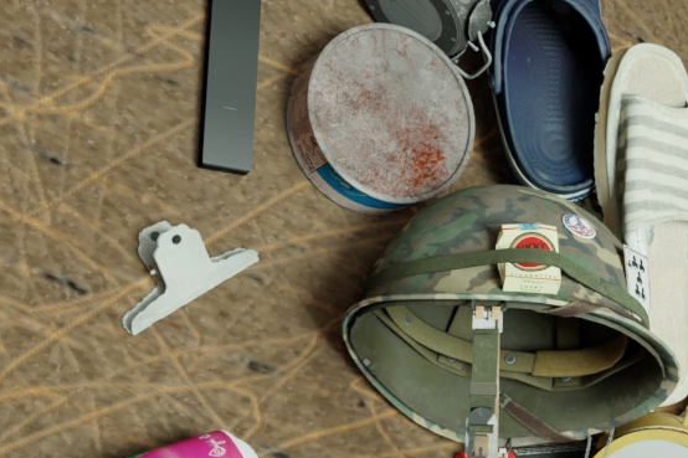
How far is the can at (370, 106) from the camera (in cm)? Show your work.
Edge pixels: (378, 23), (378, 213)
Physical size: about 13.7 cm
Size in pixels = 213 - 23 = 190 px
Focal length: about 1140 px
Depth = focal length * physical size / size in pixels = 1140 * 13.7 / 190 = 82.2 cm
